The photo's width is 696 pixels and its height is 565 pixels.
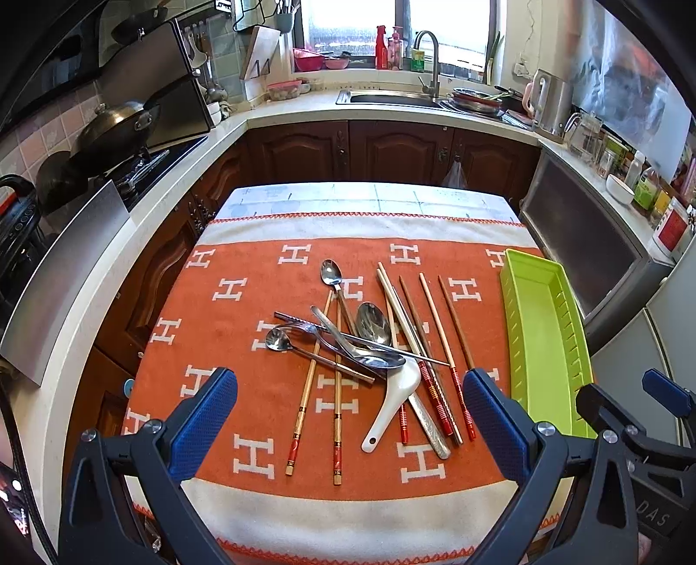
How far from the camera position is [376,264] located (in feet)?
1.306

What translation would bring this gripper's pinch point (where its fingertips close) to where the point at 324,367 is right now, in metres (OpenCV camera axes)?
(-0.025, 0.048, 0.167)

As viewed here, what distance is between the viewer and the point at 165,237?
1.447ft

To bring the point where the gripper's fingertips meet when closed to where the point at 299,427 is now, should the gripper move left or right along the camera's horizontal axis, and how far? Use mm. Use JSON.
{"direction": "left", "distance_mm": 49}

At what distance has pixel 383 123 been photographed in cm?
74.5

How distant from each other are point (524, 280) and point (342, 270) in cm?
30.2

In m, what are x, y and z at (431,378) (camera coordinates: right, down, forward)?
(0.094, 0.093, 0.276)

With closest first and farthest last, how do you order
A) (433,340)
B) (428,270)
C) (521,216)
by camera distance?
(433,340) → (428,270) → (521,216)

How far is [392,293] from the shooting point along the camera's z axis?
1.152 ft

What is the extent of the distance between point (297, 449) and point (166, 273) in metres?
0.441

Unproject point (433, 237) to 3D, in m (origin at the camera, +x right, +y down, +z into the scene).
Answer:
(0.151, -0.100, 0.438)

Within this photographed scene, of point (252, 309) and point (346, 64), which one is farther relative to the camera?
point (346, 64)

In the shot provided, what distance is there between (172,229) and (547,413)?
713 mm

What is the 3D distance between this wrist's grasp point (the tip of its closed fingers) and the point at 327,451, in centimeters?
16.4

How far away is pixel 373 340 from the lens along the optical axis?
30.3 cm

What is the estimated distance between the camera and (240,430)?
0.248m

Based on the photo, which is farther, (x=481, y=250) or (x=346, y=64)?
(x=346, y=64)

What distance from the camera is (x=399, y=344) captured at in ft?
1.031

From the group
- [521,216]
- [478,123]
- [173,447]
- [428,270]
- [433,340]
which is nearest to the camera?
[173,447]

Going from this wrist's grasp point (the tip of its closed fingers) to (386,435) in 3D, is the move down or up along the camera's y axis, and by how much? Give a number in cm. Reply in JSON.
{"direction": "down", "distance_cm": 11.0}

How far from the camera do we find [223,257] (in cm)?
41.8

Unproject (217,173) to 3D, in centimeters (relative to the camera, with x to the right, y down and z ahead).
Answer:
(-35.7, -33.8, 62.5)

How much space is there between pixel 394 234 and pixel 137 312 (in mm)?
478

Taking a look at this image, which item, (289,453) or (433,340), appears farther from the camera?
(433,340)

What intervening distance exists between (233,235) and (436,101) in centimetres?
110.2

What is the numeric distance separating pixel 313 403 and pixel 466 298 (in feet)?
0.817

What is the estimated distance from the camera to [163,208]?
404mm
